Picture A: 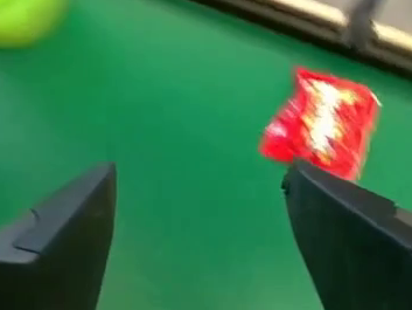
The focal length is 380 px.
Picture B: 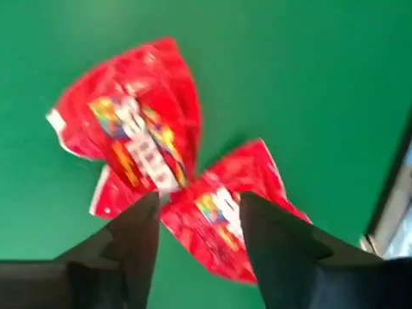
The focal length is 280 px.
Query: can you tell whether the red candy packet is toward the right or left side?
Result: left
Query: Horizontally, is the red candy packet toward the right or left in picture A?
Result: right
